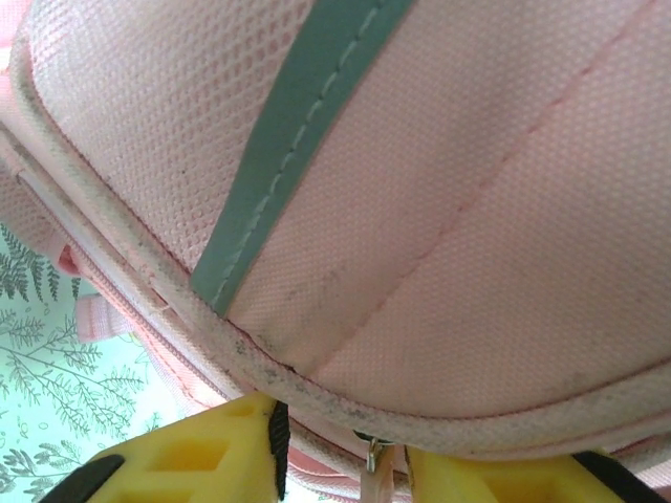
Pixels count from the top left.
Between the point at column 153, row 239 and the point at column 408, row 176, the one that lies farther from the camera is the point at column 153, row 239.
The camera sees the point at column 241, row 366 at a depth of 0.073 m.
As the crow flies, the point at column 368, row 63 to the point at column 241, row 366 is 0.054 m.
